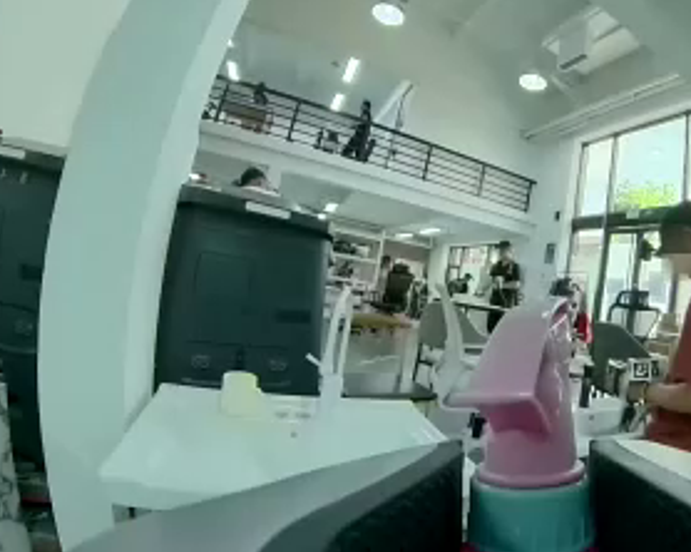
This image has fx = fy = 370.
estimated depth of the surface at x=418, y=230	7.33 metres
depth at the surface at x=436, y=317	2.10 metres
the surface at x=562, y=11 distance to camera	4.28 metres
